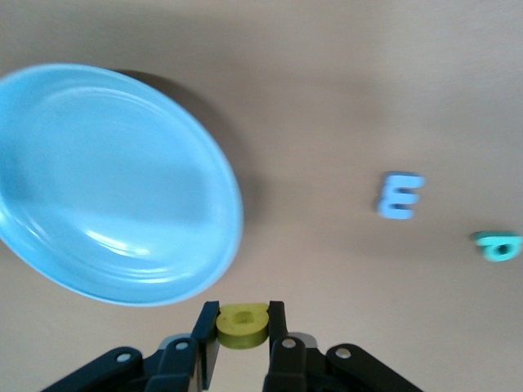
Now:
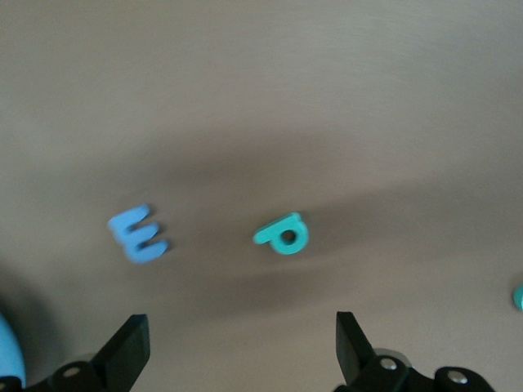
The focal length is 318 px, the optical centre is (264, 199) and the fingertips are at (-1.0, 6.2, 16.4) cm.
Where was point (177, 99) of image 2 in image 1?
out of view
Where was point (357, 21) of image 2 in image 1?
out of view
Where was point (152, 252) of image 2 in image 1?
[397, 214]
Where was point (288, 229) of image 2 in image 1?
[510, 245]
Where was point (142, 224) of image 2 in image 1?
[411, 191]
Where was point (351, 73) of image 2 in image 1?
out of view
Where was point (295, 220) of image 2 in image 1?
[520, 241]
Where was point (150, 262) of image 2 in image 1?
[389, 220]
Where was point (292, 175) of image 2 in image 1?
out of view
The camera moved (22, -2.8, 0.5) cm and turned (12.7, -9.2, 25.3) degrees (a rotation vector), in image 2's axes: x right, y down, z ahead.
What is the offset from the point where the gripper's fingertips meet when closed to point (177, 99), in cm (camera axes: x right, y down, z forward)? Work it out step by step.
Same point in image 1: out of view, so can't triangulate
Depth by eye ≈ 18.9 cm
Right of the camera = (x - centre x) × depth / focal length = (177 - 264) × 18.9 / 318 = -5.2 cm
Down from the camera = (y - centre y) × depth / focal length = (99 - 199) × 18.9 / 318 = -5.9 cm
Offset = (right, down, depth) - fingertips = (-5.2, -5.9, 18.9) - (-1.0, 6.2, 16.4) = (-4.2, -12.1, 2.5) cm
Would closing now pinch that exact spot? no
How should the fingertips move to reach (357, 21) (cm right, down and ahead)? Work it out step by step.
Same point in image 1: out of view, so can't triangulate
Depth by eye ≈ 17.4 cm
Right of the camera ≈ 5.2 cm
Down from the camera ≈ -9.9 cm
Offset = (right, down, depth) - fingertips = (5.2, -9.9, 17.4) - (-1.0, 6.2, 16.4) = (6.2, -16.1, 1.0) cm
Would closing now pinch that exact spot? no
